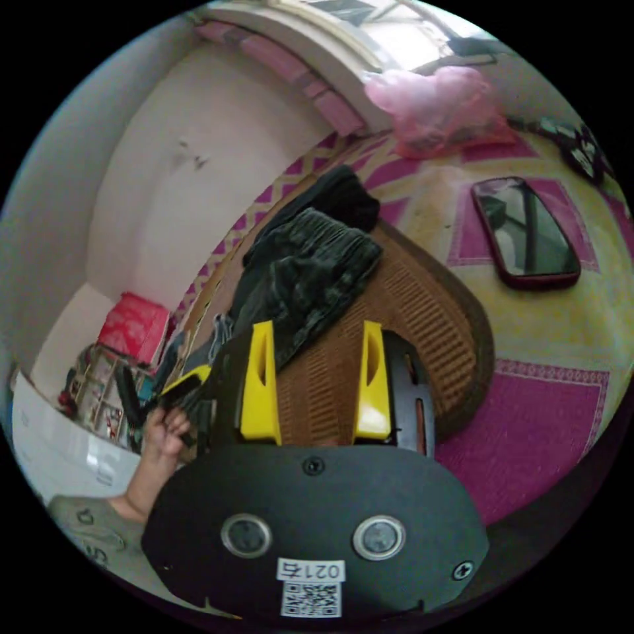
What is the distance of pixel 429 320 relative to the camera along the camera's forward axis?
202 mm

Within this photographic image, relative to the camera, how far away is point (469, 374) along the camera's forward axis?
14.3 centimetres

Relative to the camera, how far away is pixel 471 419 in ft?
0.406

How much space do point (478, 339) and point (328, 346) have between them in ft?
0.666

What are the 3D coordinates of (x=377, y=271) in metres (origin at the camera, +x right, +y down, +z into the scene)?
(0.103, -0.089, 0.305)

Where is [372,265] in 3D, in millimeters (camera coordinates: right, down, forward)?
(93, -95, 296)

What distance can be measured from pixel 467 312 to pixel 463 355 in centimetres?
5.2

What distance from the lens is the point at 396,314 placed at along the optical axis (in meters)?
0.238

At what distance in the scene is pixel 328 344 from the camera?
28.6 cm

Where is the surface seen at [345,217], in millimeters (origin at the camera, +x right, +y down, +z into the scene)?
(68, -253, 407)

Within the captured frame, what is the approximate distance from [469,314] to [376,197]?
0.460 m

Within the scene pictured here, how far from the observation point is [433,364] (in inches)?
6.89

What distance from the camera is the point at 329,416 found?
8.61 inches

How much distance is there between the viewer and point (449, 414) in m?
0.139

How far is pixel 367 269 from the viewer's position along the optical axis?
11.76 inches

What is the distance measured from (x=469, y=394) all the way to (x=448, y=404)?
0.074ft
